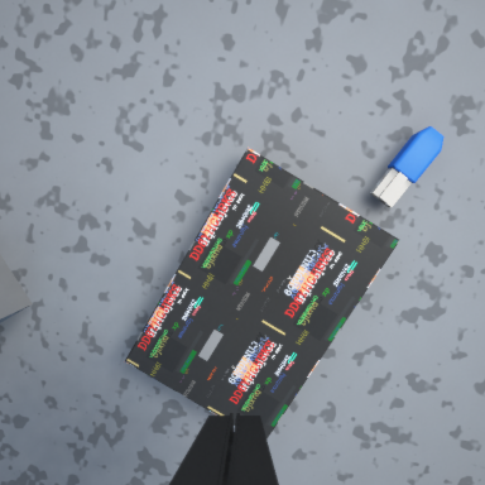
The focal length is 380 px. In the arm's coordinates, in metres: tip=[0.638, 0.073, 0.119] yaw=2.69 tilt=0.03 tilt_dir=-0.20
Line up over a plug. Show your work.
Plug: at (408, 166)
Where the gripper would land: (253, 332)
Error right in the picture ~ 0.073 m
Error up in the picture ~ 0.079 m
Picture right, in the arm's axes = (cos(yaw), sin(yaw)) = (cos(2.69), sin(2.69)) = (-0.900, 0.436)
Picture up, in the arm's axes = (-sin(yaw), cos(yaw)) = (-0.436, -0.900)
Move = error right * picture right + error up * picture up = 0.073 * (-0.900, 0.436) + 0.079 * (-0.436, -0.900) = (-0.100, -0.039) m
Target = tip + move = (0.638, 0.073) + (-0.100, -0.039) = (0.538, 0.034) m
Distance to move = sqrt((-0.100)**2 + (-0.039)**2) = 0.107 m
Lined up to begin with (within 0.02 m)? 0.107 >= 0.02, so no
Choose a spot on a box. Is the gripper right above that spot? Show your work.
Box: at (260, 293)
Where the gripper would land: (253, 332)
Error right in the picture ~ 0.004 m
Error up in the picture ~ 0.020 m
Picture right, in the arm's axes = (cos(yaw), sin(yaw)) = (cos(2.69), sin(2.69)) = (-0.900, 0.436)
Picture up, in the arm's axes = (-sin(yaw), cos(yaw)) = (-0.436, -0.900)
Move = error right * picture right + error up * picture up = 0.004 * (-0.900, 0.436) + 0.020 * (-0.436, -0.900) = (-0.012, -0.016) m
Target = tip + move = (0.638, 0.073) + (-0.012, -0.016) = (0.626, 0.057) m
Distance to move = sqrt((-0.012)**2 + (-0.016)**2) = 0.02000 m
Lined up (within 0.02 m)? 0.02000 >= 0.02, so no
